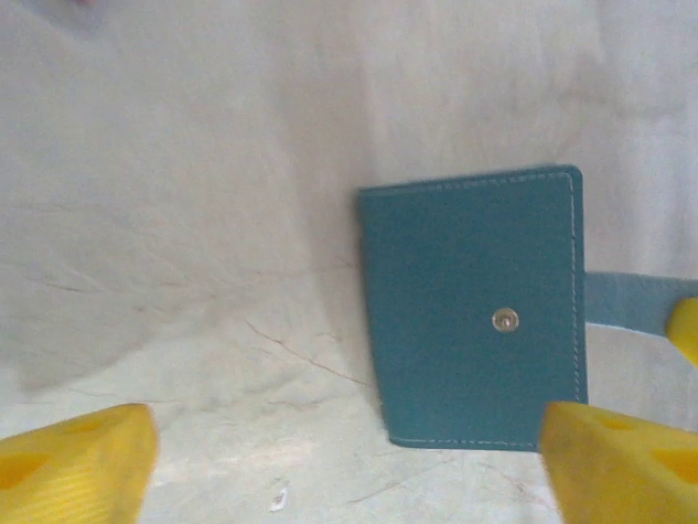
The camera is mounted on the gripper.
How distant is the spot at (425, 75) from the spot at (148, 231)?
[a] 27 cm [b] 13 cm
b

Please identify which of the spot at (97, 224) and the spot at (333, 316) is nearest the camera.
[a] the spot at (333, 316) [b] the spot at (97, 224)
b

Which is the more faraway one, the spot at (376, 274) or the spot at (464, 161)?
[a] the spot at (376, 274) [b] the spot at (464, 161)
b

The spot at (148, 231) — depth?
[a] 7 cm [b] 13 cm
b

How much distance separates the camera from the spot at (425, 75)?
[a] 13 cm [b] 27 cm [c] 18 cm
c

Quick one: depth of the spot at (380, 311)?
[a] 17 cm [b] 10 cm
a

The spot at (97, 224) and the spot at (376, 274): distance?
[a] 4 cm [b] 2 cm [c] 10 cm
c

